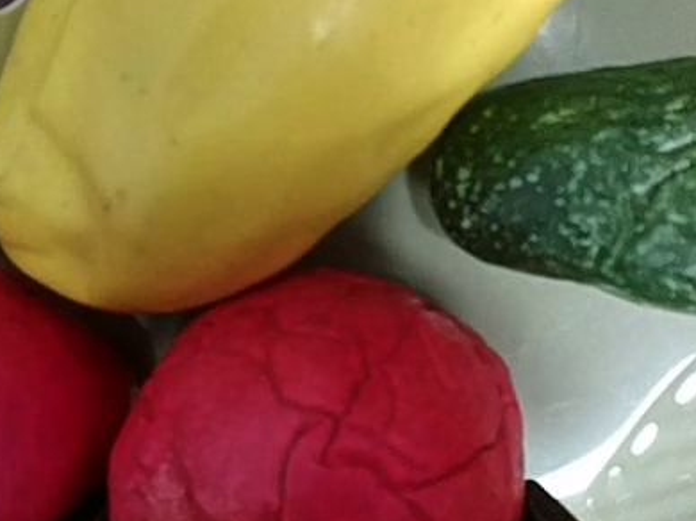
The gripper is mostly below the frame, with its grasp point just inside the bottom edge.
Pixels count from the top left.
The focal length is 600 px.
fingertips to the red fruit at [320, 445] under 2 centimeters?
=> no
